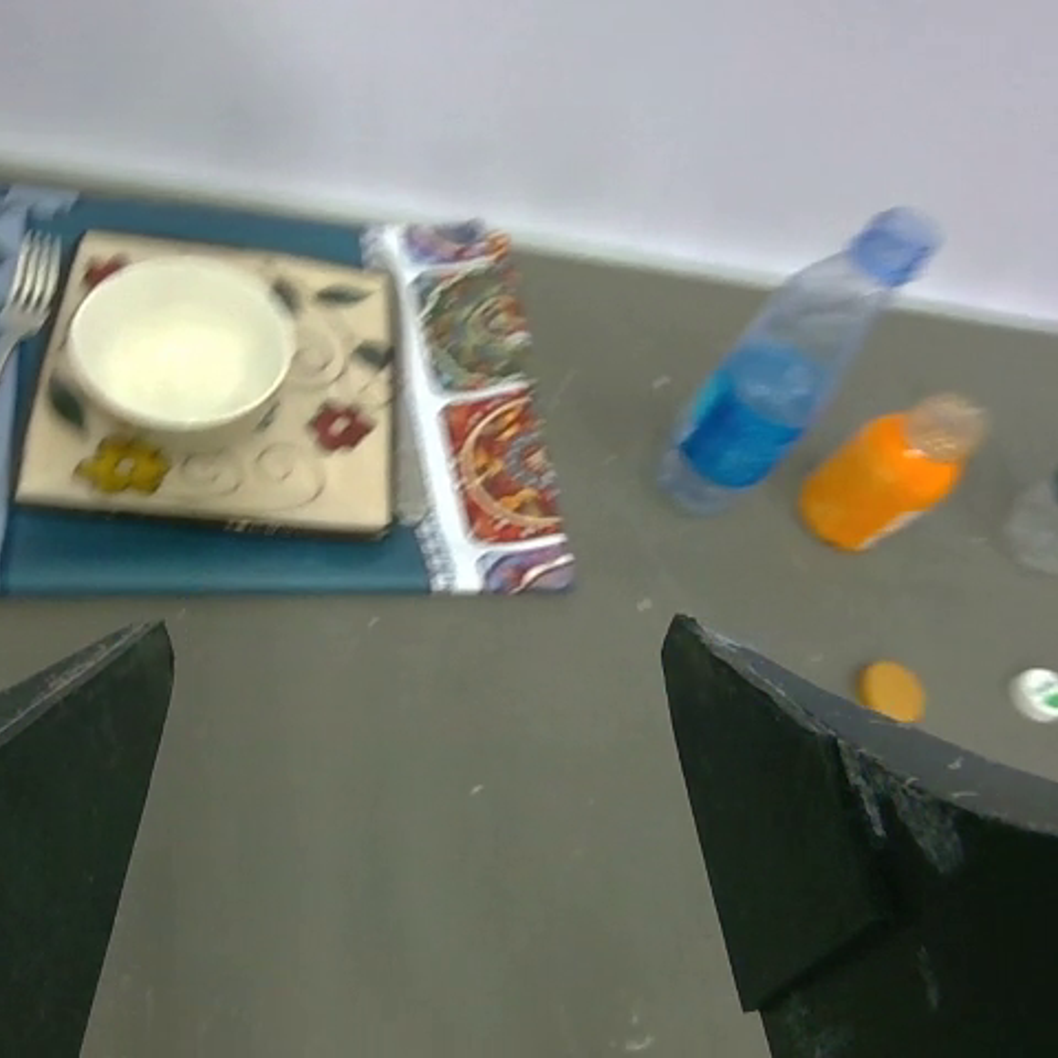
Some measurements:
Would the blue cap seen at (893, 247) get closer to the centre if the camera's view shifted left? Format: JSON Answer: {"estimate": "no"}
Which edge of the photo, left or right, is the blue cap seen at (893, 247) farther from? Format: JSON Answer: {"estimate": "left"}
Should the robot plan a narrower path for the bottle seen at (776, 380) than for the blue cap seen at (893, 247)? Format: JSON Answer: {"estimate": "no"}
